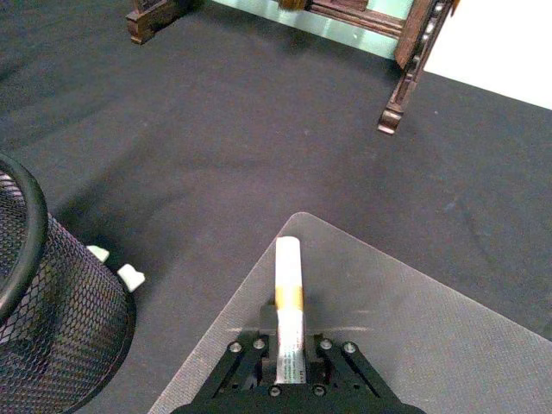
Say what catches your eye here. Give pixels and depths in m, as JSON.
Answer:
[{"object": "marker", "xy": [290, 303], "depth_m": 0.158}]

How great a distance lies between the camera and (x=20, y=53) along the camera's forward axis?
0.313m

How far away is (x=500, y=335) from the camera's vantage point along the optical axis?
0.179 metres

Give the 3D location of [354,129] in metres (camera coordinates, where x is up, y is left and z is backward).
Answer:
(0.061, -0.063, -0.266)

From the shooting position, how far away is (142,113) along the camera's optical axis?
0.893ft

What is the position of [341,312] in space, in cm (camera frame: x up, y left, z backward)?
(-5.7, -3.6, -18.5)

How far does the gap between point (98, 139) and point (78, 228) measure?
7.8cm

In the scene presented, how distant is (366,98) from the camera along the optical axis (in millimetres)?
287

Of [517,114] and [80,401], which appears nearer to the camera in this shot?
[80,401]

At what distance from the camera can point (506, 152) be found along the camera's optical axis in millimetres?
255

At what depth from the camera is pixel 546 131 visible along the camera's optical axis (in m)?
0.267

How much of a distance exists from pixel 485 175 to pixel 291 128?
0.475 ft

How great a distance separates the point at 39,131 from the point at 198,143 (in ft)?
0.409

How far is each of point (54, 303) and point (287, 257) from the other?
11.2 cm

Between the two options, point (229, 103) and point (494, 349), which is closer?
point (494, 349)

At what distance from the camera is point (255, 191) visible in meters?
0.231

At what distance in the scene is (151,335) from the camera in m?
0.177

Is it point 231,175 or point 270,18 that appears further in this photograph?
point 270,18
